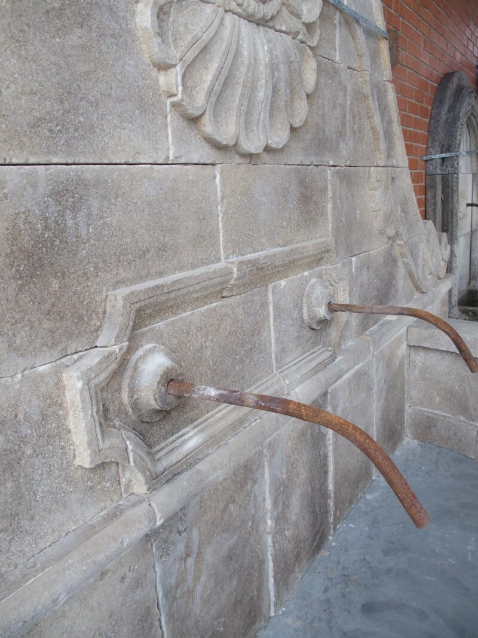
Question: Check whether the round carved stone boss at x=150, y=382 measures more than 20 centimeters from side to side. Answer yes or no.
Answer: no

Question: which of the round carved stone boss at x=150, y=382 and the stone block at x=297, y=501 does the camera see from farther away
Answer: stone block

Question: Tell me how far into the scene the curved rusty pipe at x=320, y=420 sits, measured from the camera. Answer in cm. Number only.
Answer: 117

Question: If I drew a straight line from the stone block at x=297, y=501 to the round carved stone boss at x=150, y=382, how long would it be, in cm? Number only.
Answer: 64

